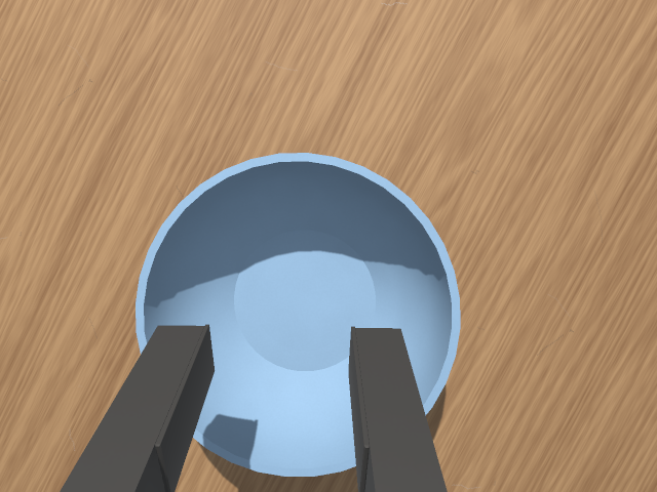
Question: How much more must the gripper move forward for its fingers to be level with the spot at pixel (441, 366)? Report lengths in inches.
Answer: Approx. 0.7 inches.

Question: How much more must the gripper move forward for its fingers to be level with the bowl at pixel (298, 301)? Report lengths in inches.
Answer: Approx. 2.3 inches.

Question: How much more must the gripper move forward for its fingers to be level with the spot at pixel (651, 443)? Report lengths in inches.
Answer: Approx. 1.2 inches.

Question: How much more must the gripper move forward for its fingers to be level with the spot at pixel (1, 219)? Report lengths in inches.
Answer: Approx. 3.2 inches.

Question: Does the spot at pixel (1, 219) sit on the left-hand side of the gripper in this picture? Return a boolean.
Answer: True

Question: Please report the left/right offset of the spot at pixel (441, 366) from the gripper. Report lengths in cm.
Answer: It's 5.4 centimetres to the right.

